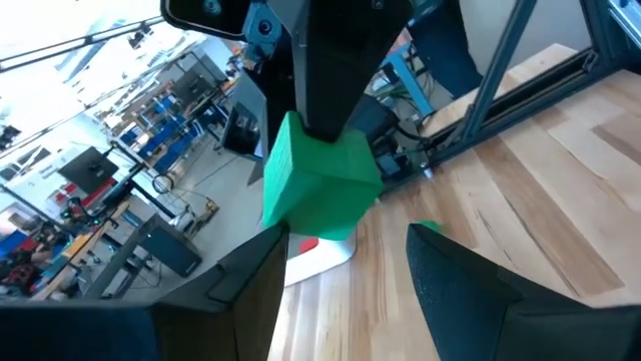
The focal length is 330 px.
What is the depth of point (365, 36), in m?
0.124
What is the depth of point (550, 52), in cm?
59.8
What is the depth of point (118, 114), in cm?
441.8
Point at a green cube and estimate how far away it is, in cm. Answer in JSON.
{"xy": [321, 186], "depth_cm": 9.6}
